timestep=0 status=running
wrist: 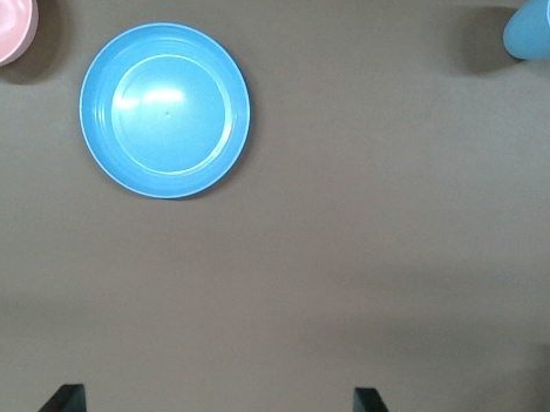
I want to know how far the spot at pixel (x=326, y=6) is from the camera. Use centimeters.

55.0

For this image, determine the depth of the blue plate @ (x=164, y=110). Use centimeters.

54.7

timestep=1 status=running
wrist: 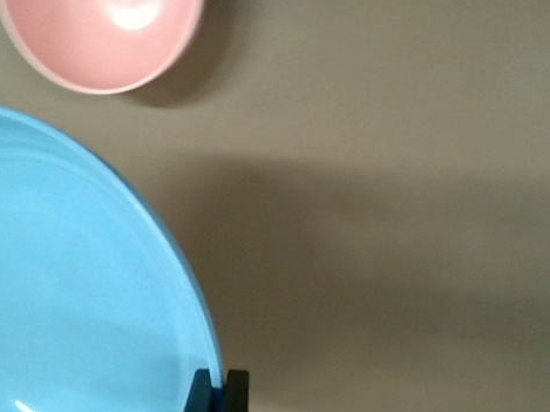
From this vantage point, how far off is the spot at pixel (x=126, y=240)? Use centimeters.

17.4

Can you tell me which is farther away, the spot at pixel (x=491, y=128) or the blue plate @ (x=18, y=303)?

spot at pixel (x=491, y=128)

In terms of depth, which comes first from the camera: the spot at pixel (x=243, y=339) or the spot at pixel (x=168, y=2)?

spot at pixel (x=168, y=2)

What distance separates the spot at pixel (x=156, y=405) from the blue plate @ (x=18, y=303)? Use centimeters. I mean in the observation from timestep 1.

7.7

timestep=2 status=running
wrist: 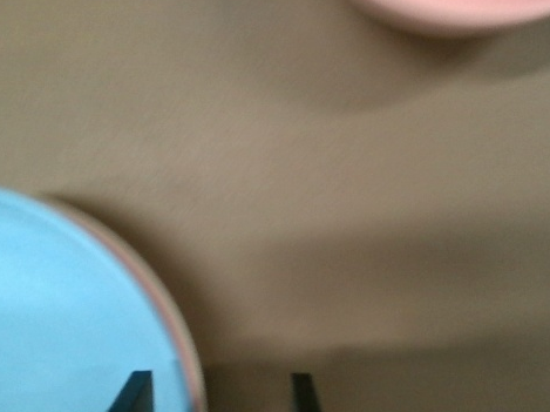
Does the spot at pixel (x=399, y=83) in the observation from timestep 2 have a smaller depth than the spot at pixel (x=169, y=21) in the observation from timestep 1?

Yes

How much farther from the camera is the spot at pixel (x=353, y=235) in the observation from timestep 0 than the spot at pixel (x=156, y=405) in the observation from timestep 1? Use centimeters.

39.6

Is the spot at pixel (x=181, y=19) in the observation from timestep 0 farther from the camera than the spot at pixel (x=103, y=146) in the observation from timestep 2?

Yes

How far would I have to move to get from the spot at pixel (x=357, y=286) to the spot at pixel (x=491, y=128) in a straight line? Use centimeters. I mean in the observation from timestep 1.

14.8

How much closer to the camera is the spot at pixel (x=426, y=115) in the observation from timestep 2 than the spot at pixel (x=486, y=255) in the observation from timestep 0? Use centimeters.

38.4

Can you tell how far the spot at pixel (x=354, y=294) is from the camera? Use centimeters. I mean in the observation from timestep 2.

20.4

